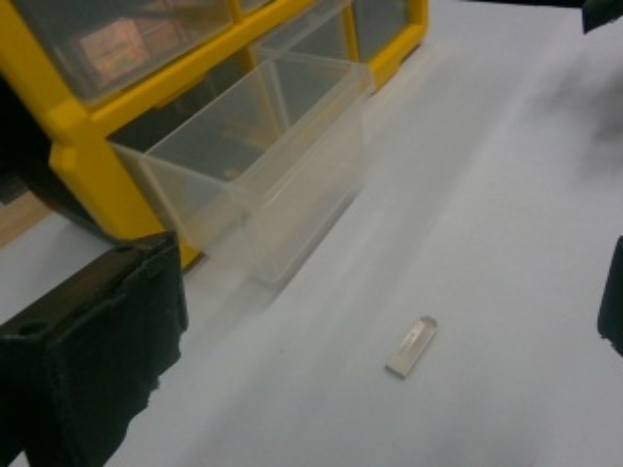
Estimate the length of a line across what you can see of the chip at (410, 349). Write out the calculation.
True span: about 3.9 cm
Opposite edges: (393, 373), (433, 318)
Span in the image = sqrt((433 - 393)^2 + (373 - 318)^2) = 68 px
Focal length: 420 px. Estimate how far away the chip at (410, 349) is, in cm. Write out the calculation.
Depth = focal length * true span / span in the image = 420 * 3.9 / 68 = 24.1 cm
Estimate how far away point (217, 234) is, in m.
0.24
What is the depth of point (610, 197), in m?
0.29
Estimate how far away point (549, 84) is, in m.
0.39
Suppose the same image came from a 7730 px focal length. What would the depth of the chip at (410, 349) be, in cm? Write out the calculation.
Depth = focal length * true span / span in the image = 7730 * 3.9 / 68 = 443.3 cm
